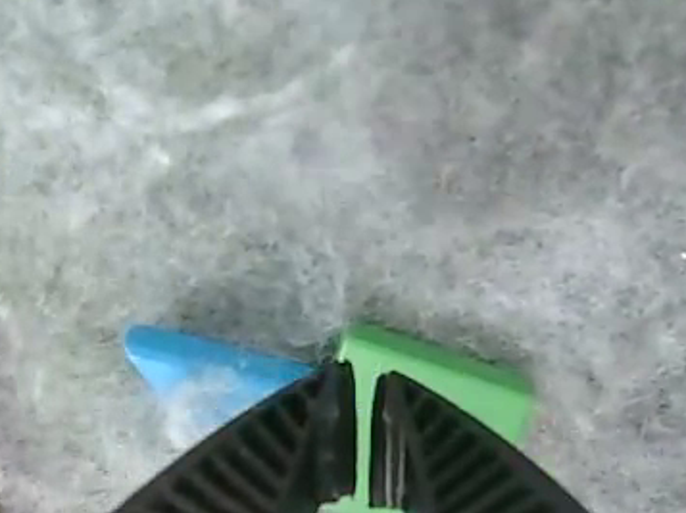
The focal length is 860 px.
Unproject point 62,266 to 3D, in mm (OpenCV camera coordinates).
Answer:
(-48, 2, 156)

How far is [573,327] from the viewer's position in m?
0.152

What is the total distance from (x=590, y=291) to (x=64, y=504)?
0.111m

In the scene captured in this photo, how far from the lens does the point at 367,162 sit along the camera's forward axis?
0.470ft

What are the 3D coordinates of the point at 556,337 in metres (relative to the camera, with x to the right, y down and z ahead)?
(0.038, 0.015, 0.153)

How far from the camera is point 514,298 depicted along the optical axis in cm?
15.1

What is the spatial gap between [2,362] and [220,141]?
0.061 metres

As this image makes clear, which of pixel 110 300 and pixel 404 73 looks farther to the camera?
pixel 110 300

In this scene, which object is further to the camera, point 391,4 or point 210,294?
point 210,294

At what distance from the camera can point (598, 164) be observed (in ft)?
0.458

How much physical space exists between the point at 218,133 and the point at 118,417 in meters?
0.060

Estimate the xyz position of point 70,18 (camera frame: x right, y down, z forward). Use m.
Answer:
(-0.042, -0.037, 0.140)

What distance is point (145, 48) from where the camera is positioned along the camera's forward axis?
14.0cm

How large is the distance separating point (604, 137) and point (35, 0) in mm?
92

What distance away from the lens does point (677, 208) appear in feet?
0.463

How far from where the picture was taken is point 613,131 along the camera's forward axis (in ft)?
0.450

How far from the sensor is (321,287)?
6.02 inches

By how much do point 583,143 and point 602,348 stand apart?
3.9 centimetres

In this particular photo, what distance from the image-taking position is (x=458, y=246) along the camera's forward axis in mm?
148

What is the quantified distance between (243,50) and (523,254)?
0.188 ft

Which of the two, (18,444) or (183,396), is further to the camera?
(18,444)
